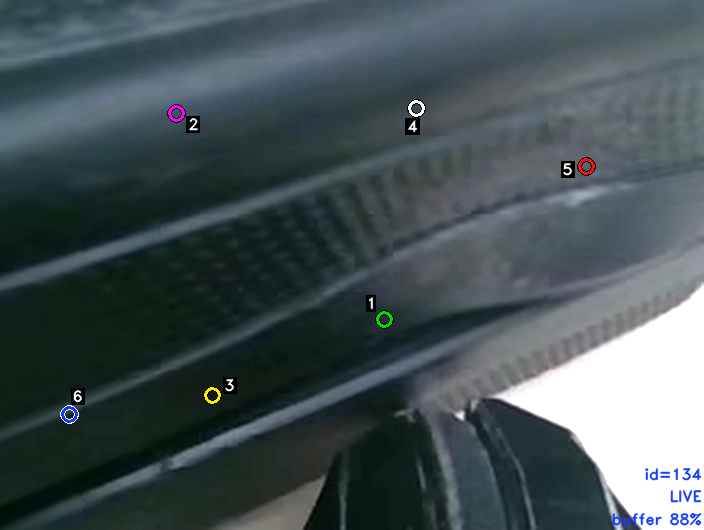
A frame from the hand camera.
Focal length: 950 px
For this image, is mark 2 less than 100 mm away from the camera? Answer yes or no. Yes.
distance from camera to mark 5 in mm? ~72 mm.
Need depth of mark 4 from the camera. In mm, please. ~59 mm.
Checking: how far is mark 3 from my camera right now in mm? ~71 mm.
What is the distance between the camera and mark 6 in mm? ~65 mm.
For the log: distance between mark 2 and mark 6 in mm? ~23 mm.
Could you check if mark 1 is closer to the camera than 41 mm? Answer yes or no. No.
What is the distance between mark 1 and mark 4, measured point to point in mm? ~21 mm.
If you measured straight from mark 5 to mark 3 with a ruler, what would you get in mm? ~33 mm.
